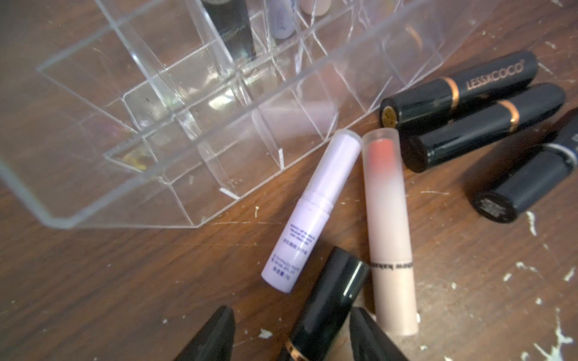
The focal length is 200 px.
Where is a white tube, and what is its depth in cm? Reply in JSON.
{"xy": [310, 216], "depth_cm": 10.0}
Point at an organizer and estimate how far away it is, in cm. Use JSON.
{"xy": [135, 107], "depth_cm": 12.6}
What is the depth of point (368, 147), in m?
0.11
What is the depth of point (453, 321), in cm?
11.0
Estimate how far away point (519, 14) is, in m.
0.14
